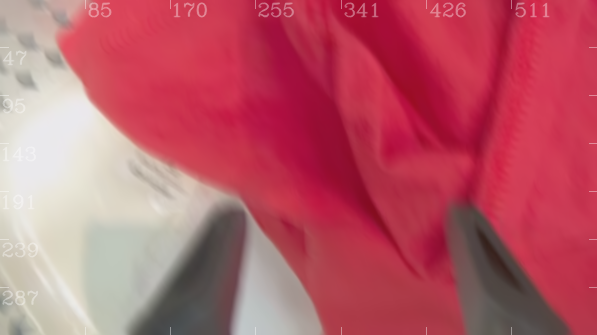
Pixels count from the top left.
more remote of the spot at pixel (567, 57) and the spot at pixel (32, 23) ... spot at pixel (32, 23)
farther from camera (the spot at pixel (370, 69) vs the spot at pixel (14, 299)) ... spot at pixel (14, 299)
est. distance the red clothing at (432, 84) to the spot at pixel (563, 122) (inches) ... 1.4
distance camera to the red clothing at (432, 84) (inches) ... 5.0
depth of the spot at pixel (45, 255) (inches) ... 8.6
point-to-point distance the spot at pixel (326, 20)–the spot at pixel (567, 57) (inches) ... 2.5
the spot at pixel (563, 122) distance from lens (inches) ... 4.8
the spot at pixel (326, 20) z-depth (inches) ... 5.4
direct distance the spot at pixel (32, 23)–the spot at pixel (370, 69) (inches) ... 4.8
